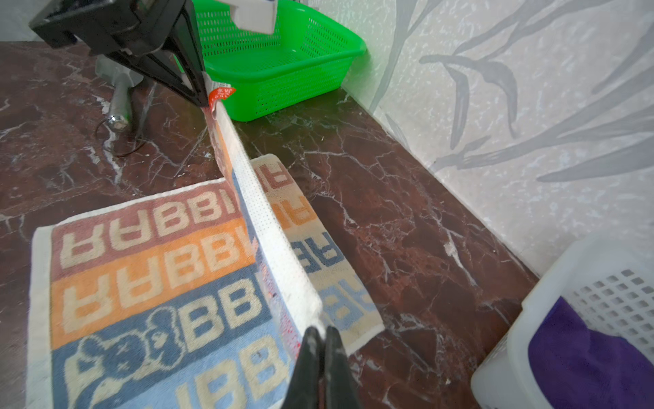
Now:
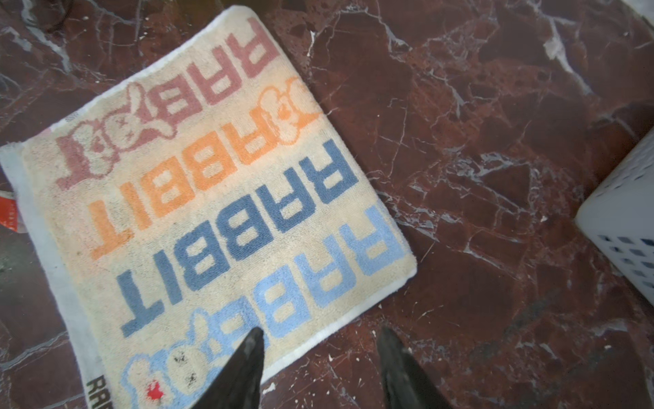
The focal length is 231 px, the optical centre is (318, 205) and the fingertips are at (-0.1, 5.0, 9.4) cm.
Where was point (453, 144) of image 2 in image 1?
[381, 301]
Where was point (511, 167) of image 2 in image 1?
[422, 330]
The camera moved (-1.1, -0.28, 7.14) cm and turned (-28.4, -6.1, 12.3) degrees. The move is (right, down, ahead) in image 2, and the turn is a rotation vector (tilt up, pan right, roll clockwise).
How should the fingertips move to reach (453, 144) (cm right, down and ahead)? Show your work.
Same point in image 1: (381, 301)
Lens distortion: small
Corrected for the turn = (381, 301) rotated by (28.4, 6.1, -12.3) degrees = (410, 166)
Disparity in x = 410 − 453 = -43 px
Pixels from centre = 410 − 318 = 92 px
Depth = (focal length × move right − pixels from centre × move ahead) / disparity = (231 × (-1.1) − 92 × 7.14) / (-43) = (-254.1 − 656.88) / (-43) = -910.98 / (-43) = 21.2 cm
Right of the camera ≈ 12.5 cm
Down from the camera ≈ -5.3 cm
From the fingertips = (right, down, depth) − fingertips = (12.5, -5.3, 21.2) − (-0.1, 5.0, 9.4) = (12.6, -10.3, 11.8) cm
Would closing now pinch that exact spot? no
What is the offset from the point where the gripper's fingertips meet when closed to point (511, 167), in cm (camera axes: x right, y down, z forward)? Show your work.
Same point in image 1: (422, 330)
Lens distortion: small
Corrected for the turn = (422, 330) rotated by (28.4, 6.1, -12.3) degrees = (452, 183)
Disparity in x = 452 − 511 = -59 px
Pixels from centre = 452 − 318 = 134 px
Depth = (focal length × move right − pixels from centre × move ahead) / disparity = (231 × (-1.1) − 134 × 7.14) / (-59) = (-254.1 − 956.76) / (-59) = -1210.86 / (-59) = 20.5 cm
Right of the camera ≈ 17.2 cm
Down from the camera ≈ -3.2 cm
From the fingertips = (right, down, depth) − fingertips = (17.2, -3.2, 20.5) − (-0.1, 5.0, 9.4) = (17.3, -8.2, 11.1) cm
Would closing now pinch that exact spot? no
